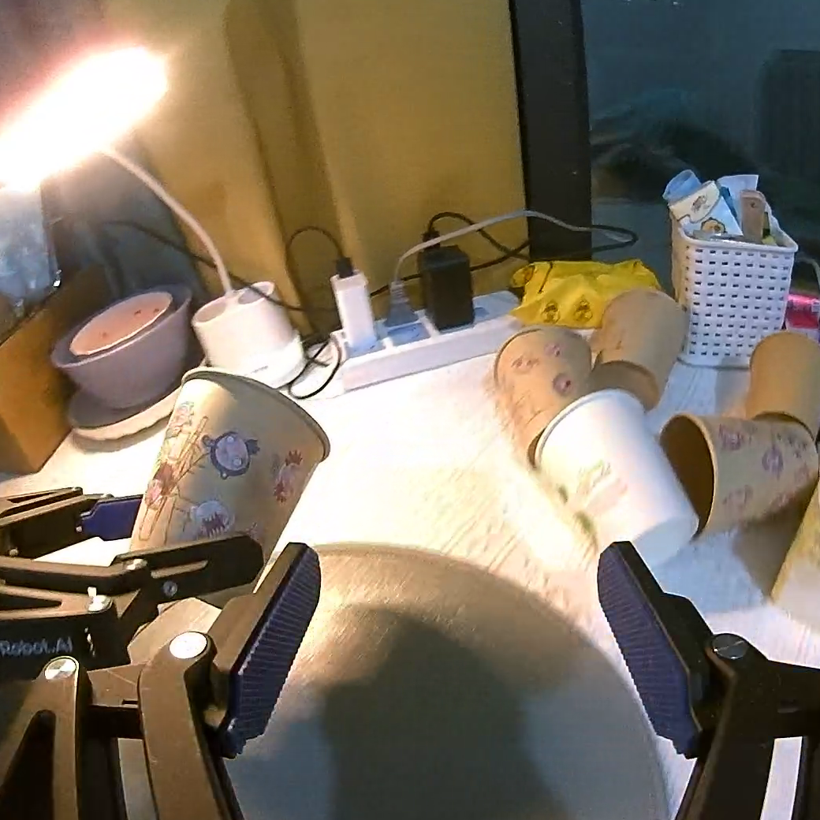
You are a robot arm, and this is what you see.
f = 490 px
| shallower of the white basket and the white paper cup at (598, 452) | the white paper cup |
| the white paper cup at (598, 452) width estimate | 2.2 in |
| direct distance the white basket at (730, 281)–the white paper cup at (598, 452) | 8.5 in |
